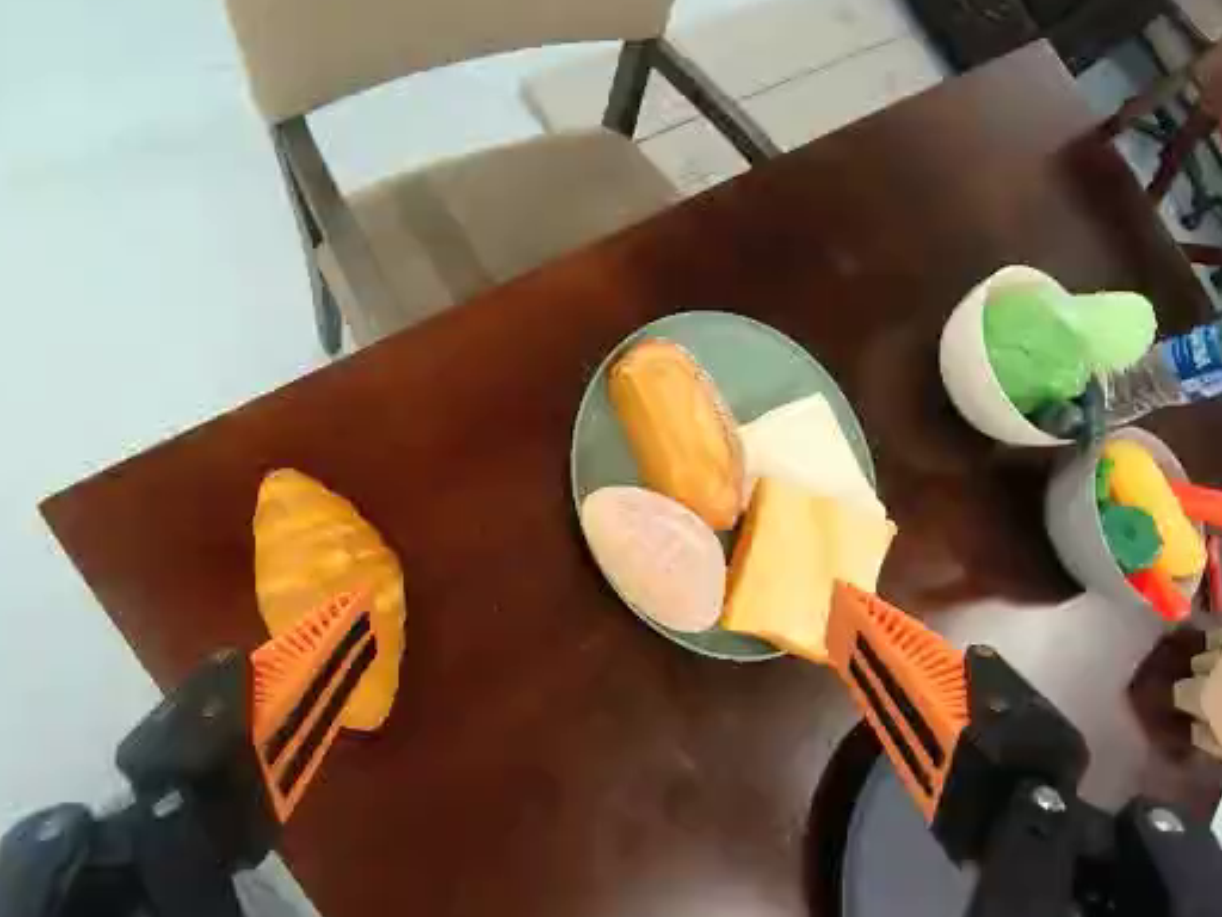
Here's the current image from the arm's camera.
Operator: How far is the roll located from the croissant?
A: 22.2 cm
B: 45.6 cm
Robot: A
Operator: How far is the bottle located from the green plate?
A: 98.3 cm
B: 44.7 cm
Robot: B
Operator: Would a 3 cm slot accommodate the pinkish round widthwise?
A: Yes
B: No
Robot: B
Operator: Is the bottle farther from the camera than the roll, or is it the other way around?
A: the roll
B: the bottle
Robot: B
